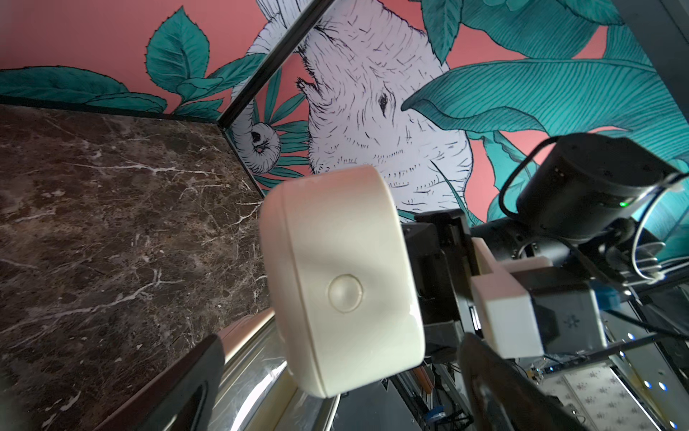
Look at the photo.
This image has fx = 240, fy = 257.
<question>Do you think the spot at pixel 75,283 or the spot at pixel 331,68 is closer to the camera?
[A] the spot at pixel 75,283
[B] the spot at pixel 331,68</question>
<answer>[A]</answer>
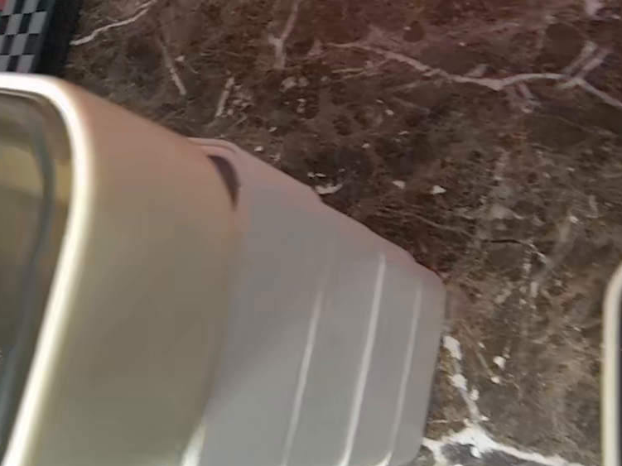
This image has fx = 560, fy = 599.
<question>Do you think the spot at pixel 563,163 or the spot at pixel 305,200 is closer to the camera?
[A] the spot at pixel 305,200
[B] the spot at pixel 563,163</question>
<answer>[A]</answer>
